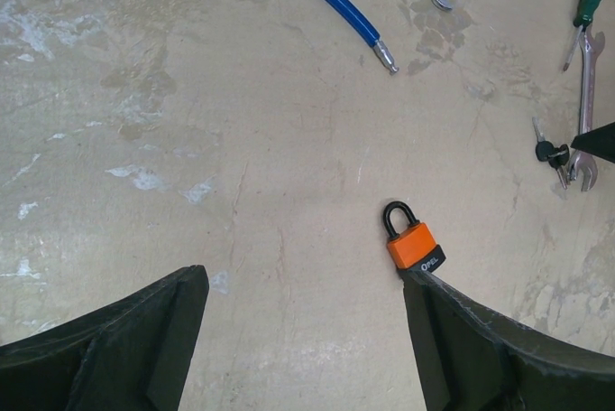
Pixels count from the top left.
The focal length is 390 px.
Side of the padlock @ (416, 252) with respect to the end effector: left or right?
right
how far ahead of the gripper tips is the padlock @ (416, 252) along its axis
125 millimeters
